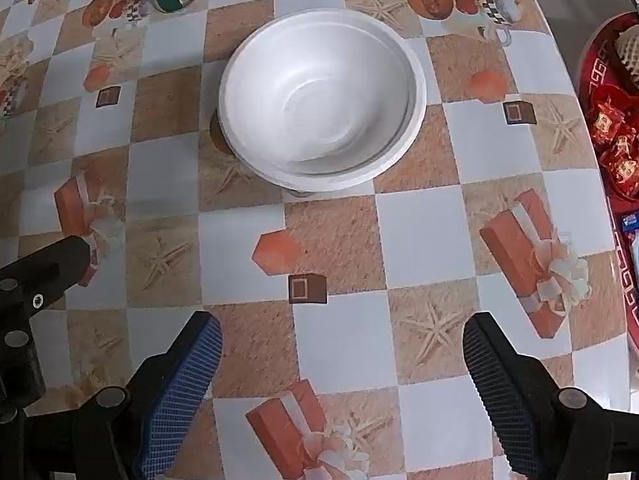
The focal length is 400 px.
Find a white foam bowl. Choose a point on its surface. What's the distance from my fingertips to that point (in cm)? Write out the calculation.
Where the fingertips would meet: pixel (345, 321), depth ≈ 12.9 cm
White foam bowl: pixel (322, 95), depth ≈ 28.8 cm
Forward = object depth − fingertip depth = 28.8 − 12.9 = 15.9 cm
Right of the fingertips ≈ -1.6 cm
Down from the fingertips ≈ -12.3 cm
Distance = √(forward² + right² + down²) = √(15.9² + (-1.6)² + (-12.3)²) = 20.2 cm
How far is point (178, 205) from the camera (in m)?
0.28
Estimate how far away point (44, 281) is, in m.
0.11
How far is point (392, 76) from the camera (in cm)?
26.0
